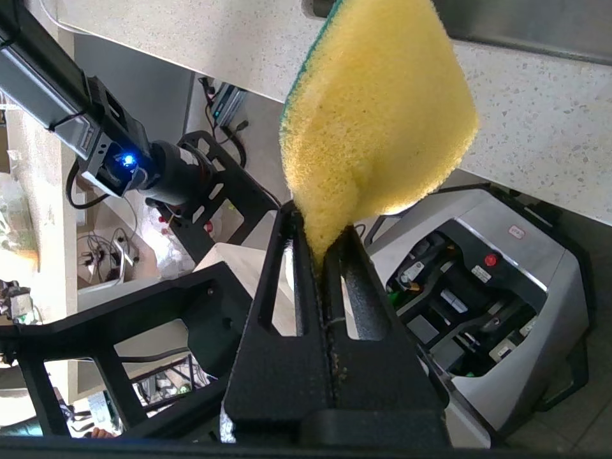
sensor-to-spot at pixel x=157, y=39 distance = 65.6 cm.
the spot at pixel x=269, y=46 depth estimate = 49.7 cm.
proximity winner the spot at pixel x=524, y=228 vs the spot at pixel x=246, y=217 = The spot at pixel x=246, y=217.
